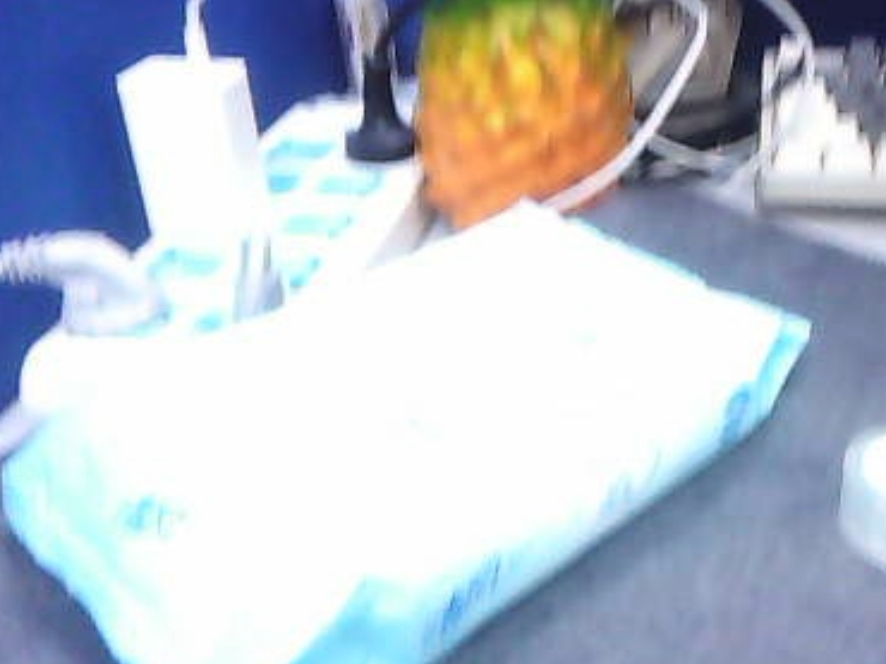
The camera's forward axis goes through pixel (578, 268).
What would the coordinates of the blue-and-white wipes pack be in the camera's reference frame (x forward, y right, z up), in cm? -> (26.9, -4.6, -4.9)
